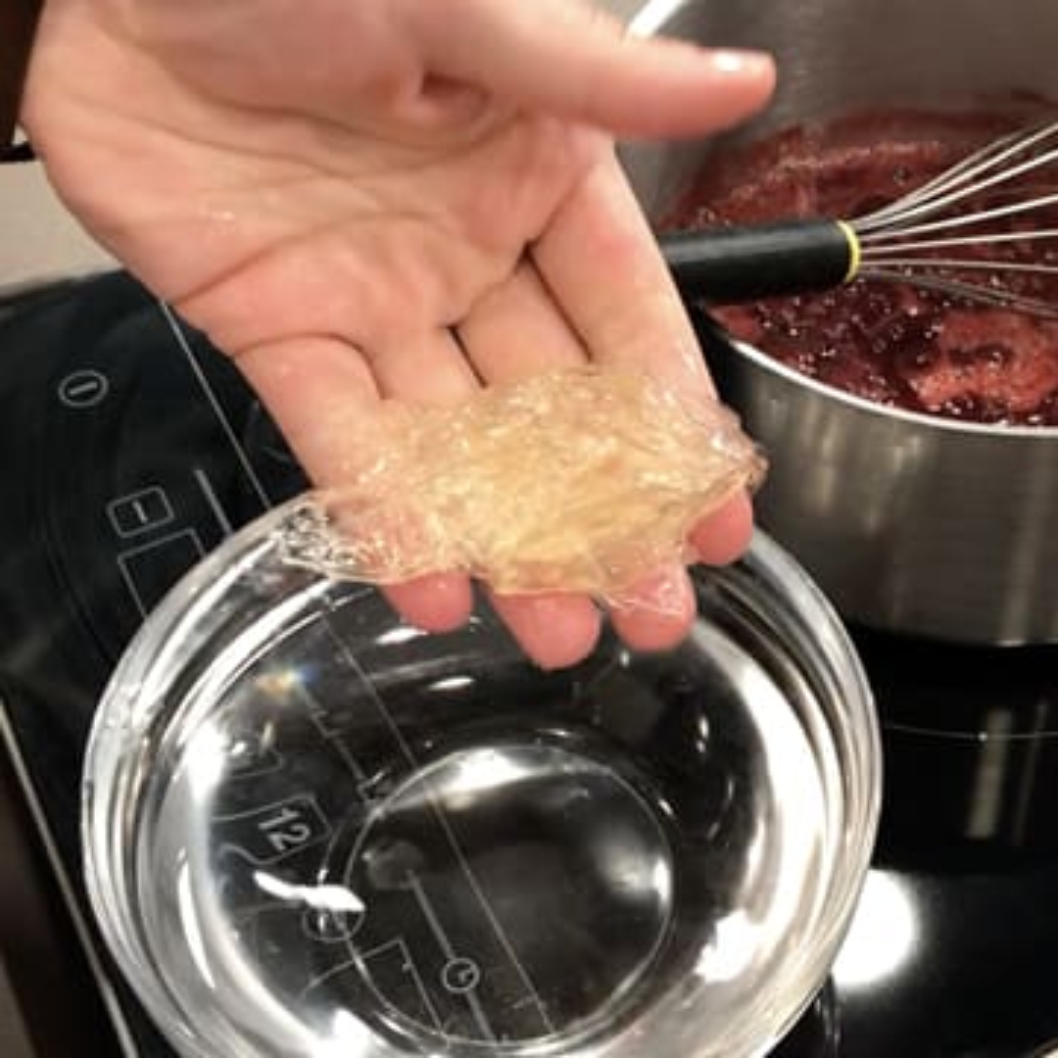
(1) The translucent gelatin leaf: how long in centimeters? Format: JSON
Solution: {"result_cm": 11.8}
(2) How wide is the translucent gelatin leaf where the fingers would close on it in centimeters? Format: JSON
Solution: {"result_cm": 5.0}
(3) Can you see whether the translucent gelatin leaf or the wire whisk is farther from the camera? Format: JSON
Solution: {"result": "wire whisk"}
(4) From the camera, how far is the black whisk handle in centimeters? Format: JSON
Solution: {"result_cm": 71.2}
